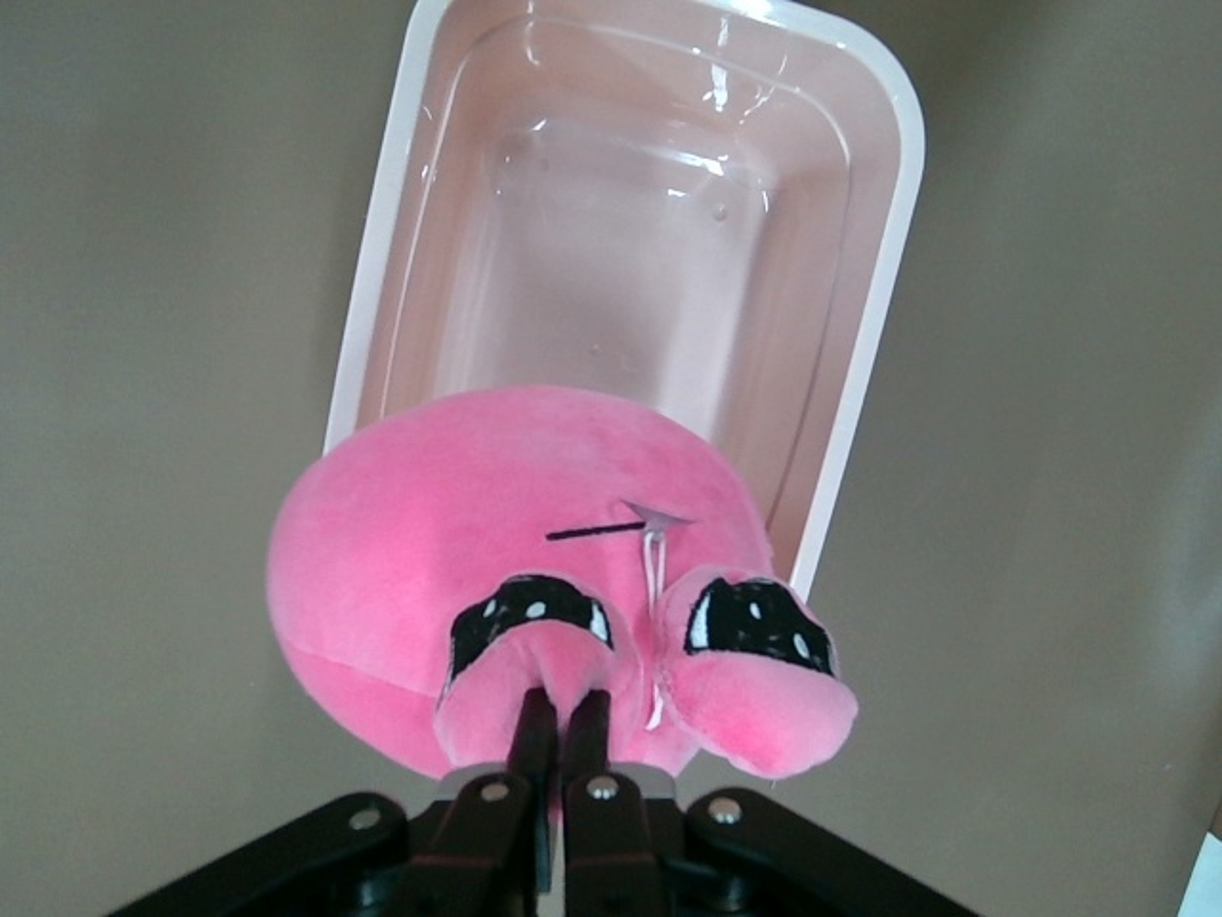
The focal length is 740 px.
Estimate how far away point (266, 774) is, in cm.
48.9
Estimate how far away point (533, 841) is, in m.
0.121
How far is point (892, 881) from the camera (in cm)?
9.3
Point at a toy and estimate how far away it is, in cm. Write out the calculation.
Location: (503, 543)
Edges: (268, 579), (779, 582)
Size in the image = √((779 − 268)² + (582 − 579)²) = 511 px
Physical size ≈ 14.4 cm
Distance from the camera = focal length × physical size ÷ size in the image = 740 × 14.4 ÷ 511 = 20.9 cm
